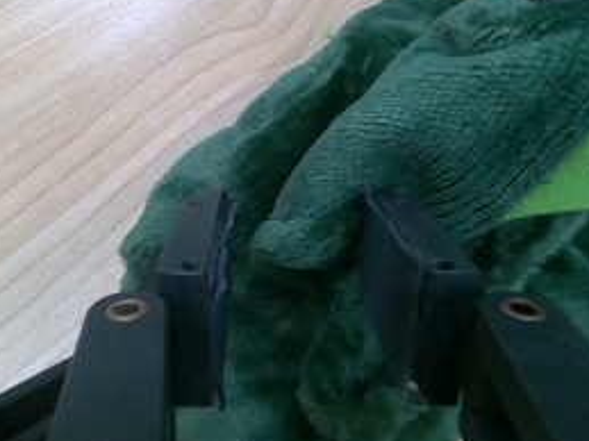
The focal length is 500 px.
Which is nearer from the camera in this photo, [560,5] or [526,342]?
[526,342]

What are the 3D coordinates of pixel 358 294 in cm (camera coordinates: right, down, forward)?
(1.3, 1.5, 10.6)

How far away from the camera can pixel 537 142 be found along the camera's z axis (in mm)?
110

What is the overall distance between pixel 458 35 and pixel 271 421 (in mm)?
96

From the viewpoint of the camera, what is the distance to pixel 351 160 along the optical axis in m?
0.097

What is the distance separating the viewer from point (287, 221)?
9.9cm

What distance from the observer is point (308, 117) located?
0.146 m

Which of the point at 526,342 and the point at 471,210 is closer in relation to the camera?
the point at 526,342

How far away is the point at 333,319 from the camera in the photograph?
0.347 feet

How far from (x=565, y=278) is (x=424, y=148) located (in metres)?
0.073

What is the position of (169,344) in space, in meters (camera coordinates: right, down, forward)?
(-0.017, 0.017, 0.065)

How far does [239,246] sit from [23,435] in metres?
0.063

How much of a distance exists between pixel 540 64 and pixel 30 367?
161 millimetres

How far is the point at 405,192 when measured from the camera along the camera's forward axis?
0.099 metres

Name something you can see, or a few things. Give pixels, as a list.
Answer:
- cloth (446, 123)

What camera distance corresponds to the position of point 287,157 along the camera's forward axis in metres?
0.142

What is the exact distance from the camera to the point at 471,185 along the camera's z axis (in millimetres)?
96

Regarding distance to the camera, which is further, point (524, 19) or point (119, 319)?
point (524, 19)
